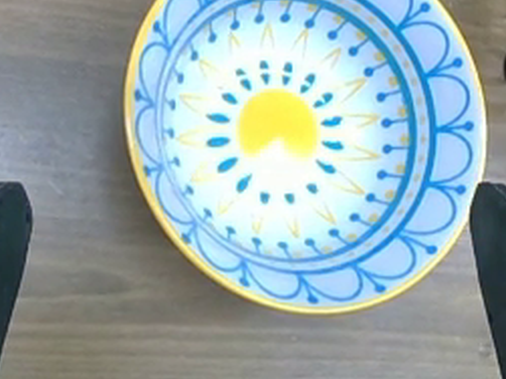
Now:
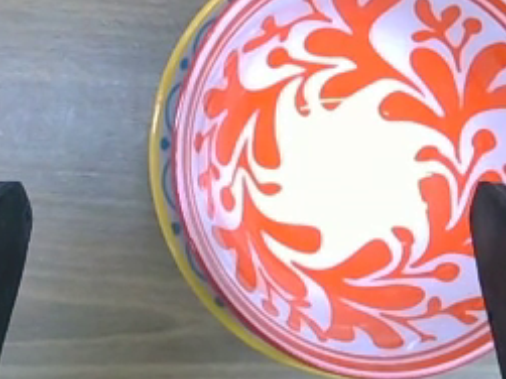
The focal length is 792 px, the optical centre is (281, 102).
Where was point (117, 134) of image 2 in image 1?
[81, 107]
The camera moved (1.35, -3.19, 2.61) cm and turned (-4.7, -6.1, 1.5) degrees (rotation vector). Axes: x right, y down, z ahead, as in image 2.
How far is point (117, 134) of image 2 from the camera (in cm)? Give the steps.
Same point in image 1: (81, 107)
Lens distortion: small
With the camera's turn undone = (81, 107) rotated by (4.7, 6.1, -1.5) degrees = (168, 46)
Parallax in y = 46 - 134 = -88 px
Pixels from centre = 46 - 102 = -56 px
Depth = (focal length * move down - pixels from centre * move ahead) / parallax = (792 * (-3.19) - (-56) * 2.61) / (-88) = (-2526.48 - (-146.16)) / (-88) = -2380.32 / (-88) = 27.0 cm
